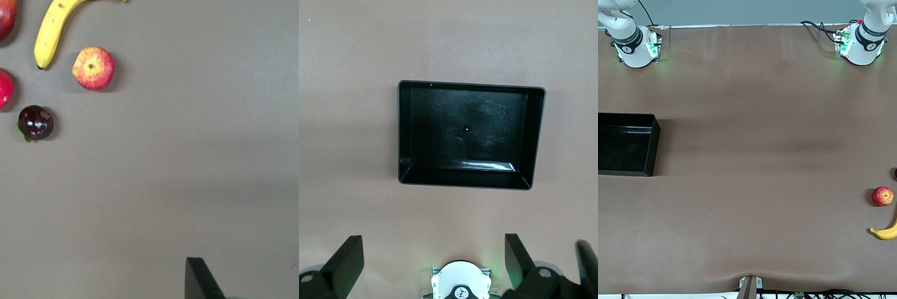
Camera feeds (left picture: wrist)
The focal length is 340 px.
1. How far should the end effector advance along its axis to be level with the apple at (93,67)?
37.8cm.
